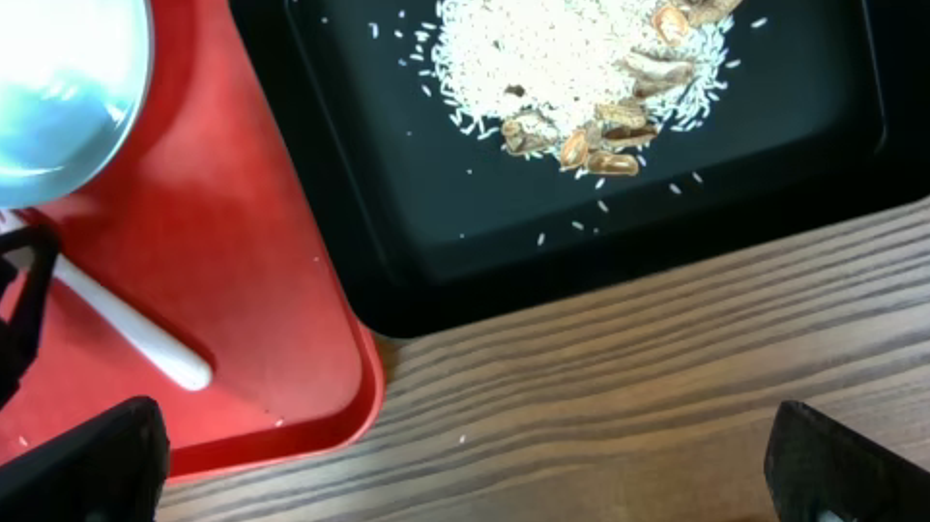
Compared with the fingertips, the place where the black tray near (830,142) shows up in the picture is higher.
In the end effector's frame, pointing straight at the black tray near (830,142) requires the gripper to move down.
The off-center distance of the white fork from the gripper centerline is 16.5 centimeters left.
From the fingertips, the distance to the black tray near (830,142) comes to 26.3 centimeters.
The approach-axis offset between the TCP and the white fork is 20.4 centimeters.
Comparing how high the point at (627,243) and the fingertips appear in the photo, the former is higher.
